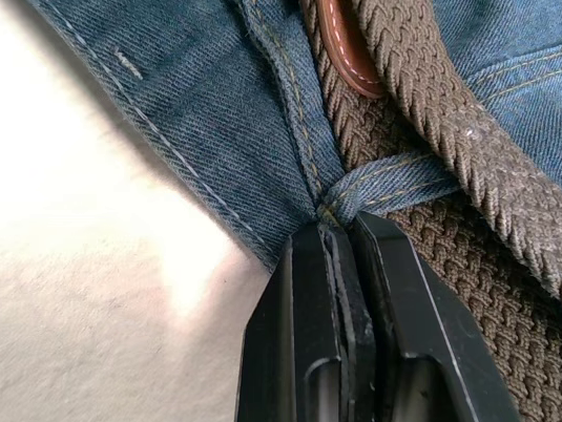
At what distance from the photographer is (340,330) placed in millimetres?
61

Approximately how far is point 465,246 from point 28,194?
3.82 inches

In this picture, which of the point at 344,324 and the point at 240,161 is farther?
the point at 240,161

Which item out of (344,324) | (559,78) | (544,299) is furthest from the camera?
(559,78)

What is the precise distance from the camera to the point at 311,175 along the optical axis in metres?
0.096

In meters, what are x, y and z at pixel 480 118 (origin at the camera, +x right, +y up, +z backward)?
(0.046, 0.021, -0.093)

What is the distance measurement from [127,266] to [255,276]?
30 millimetres

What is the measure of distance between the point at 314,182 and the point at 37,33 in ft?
0.244

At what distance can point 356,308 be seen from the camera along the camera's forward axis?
6.5cm

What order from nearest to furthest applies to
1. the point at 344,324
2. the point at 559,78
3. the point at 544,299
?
the point at 344,324
the point at 544,299
the point at 559,78

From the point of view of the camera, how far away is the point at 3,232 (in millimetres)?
89

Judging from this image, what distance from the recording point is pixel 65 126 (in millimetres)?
96

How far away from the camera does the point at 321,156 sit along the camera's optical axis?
0.097 m

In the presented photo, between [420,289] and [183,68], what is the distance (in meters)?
0.070

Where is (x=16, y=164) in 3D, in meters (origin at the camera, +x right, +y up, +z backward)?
(-0.057, 0.010, -0.092)

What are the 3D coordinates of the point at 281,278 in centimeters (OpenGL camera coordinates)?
(0.0, -1.1, -7.0)

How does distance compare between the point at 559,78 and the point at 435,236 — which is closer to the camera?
the point at 435,236

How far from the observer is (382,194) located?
0.093 metres

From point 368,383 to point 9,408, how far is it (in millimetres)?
71

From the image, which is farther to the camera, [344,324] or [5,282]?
[5,282]

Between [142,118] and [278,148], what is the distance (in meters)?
0.031

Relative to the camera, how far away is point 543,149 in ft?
0.377

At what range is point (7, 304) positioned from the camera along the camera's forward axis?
0.284 ft
